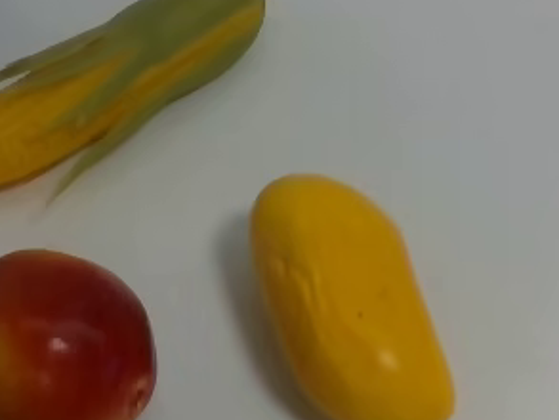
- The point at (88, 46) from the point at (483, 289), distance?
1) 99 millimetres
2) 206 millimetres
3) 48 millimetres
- 2
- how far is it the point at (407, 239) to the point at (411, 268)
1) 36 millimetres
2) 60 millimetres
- 2
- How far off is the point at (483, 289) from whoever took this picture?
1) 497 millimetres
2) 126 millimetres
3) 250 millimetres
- 1
